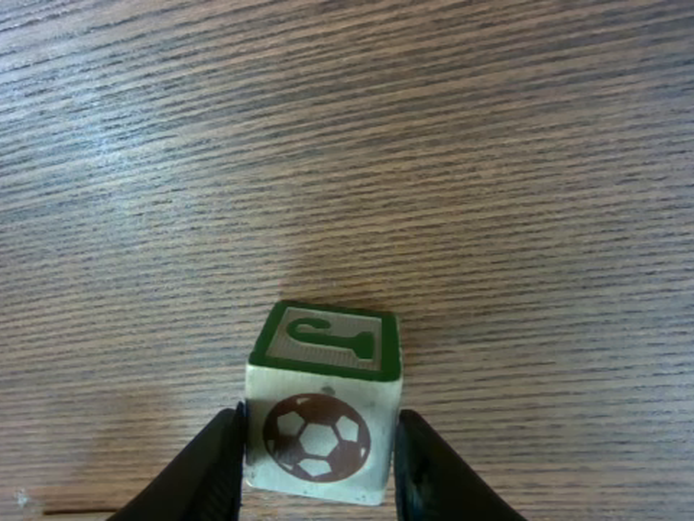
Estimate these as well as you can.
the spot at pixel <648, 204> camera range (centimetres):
10.2
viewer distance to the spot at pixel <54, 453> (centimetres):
14.1
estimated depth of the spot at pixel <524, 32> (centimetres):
9.3
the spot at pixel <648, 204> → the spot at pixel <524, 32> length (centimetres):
4.5
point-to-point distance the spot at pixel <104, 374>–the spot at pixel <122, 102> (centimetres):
7.5
